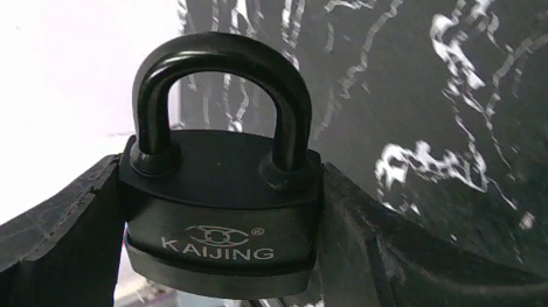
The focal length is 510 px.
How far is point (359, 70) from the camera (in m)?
0.25
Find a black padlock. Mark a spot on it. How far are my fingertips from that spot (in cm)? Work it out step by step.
Where the fingertips would meet: pixel (218, 172), depth ~ 14.9 cm
Black padlock: pixel (222, 218), depth ~ 12.6 cm
Ahead = object depth - fingertip depth = 12.6 - 14.9 = -2.3 cm
Right of the fingertips ~ 0.1 cm
Down from the fingertips ~ 0.9 cm
Distance = sqrt(ahead**2 + right**2 + down**2) = sqrt((-2.3)**2 + 0.1**2 + 0.9**2) = 2.5 cm
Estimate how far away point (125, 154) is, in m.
0.14
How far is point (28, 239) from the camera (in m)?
0.09
